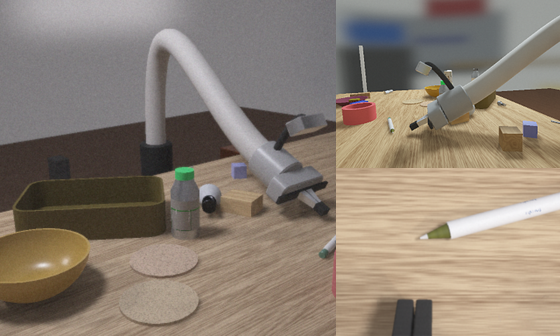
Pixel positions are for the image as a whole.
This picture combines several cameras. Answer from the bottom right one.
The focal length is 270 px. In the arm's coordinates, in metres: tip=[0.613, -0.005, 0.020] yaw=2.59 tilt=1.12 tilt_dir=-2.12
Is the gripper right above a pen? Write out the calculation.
Pen: at (515, 212)
Spot straight below the gripper: (417, 315)
Offset right in the image ≈ 0.058 m
Offset up in the image ≈ 0.059 m
Image right, in the arm's axes = (cos(yaw), sin(yaw)) = (cos(2.59), sin(2.59)) = (-0.852, 0.524)
Image up, in the arm's axes = (-sin(yaw), cos(yaw)) = (-0.524, -0.852)
Move = offset right × image right + offset up × image up = 0.058 × (-0.852, 0.524) + 0.059 × (-0.524, -0.852) = (-0.080, -0.020) m
Target = tip + move = (0.613, -0.005) + (-0.080, -0.020) = (0.533, -0.025) m
Distance to move = √((-0.080)² + (-0.020)²) = 0.082 m
Lined up (within 0.02 m)? 0.082 ≥ 0.02, so no
